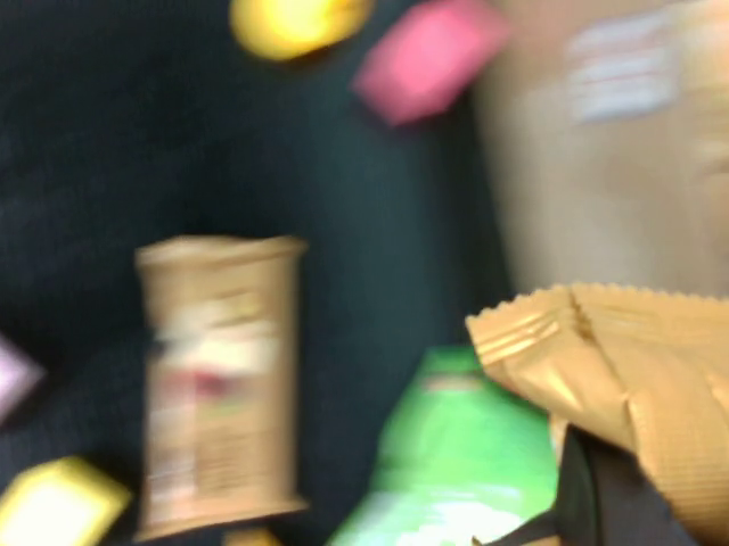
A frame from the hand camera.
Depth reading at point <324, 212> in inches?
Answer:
15.4 inches
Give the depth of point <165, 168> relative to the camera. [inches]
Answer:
14.9 inches
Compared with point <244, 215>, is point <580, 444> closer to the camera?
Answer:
yes
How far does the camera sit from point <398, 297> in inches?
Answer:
15.4 inches
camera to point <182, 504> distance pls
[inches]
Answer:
13.7 inches
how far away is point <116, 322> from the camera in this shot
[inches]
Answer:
14.1 inches
